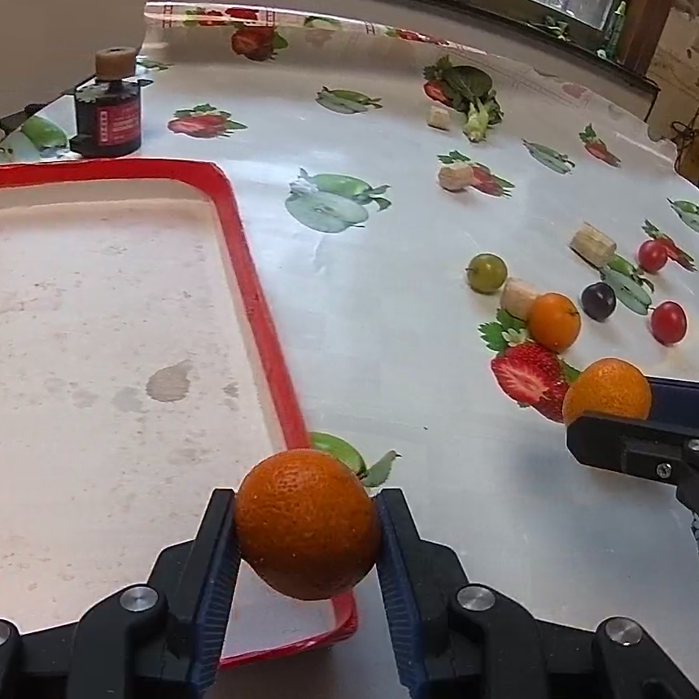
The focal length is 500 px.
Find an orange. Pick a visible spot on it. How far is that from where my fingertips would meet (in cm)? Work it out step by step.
Where the fingertips would meet: at (304, 505), depth ≈ 13.1 cm
Orange: at (308, 522), depth ≈ 9.8 cm
Forward = object depth − fingertip depth = 9.8 − 13.1 = -3.3 cm
Right of the fingertips ≈ 0.1 cm
Down from the fingertips ≈ -0.5 cm
Straight-line distance = √(forward² + right² + down²) = √((-3.3)² + 0.1² + (-0.5)²) = 3.3 cm
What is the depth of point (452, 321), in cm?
29.3
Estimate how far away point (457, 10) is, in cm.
106.2
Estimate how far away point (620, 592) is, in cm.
19.1
